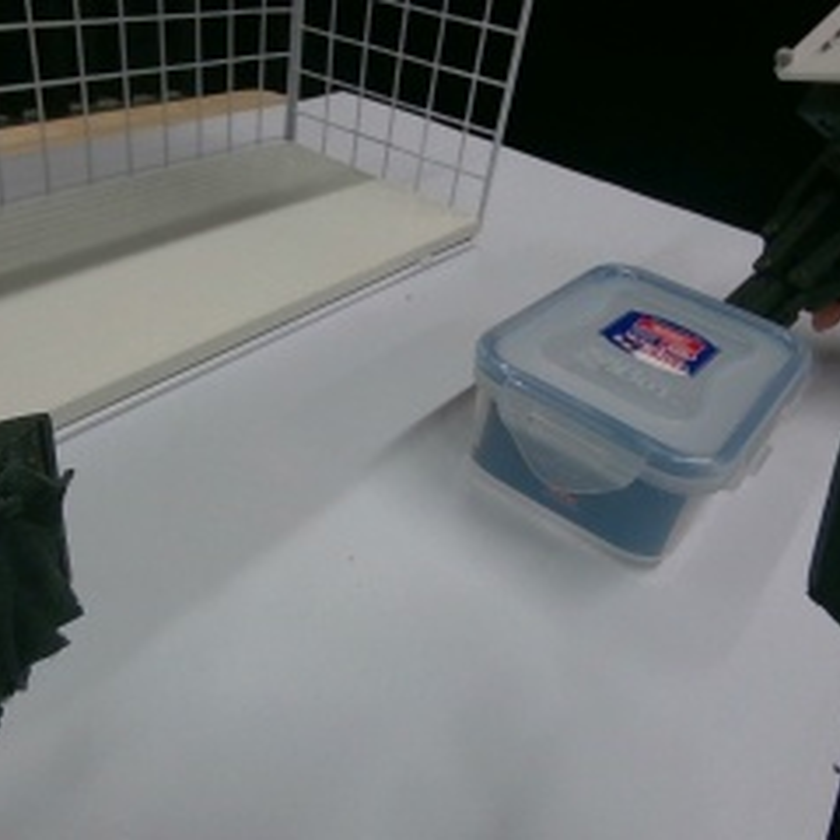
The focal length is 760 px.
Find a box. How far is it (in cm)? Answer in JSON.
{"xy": [638, 379], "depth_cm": 25.4}
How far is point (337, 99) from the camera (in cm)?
62.9
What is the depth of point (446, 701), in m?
0.20
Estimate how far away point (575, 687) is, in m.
0.21
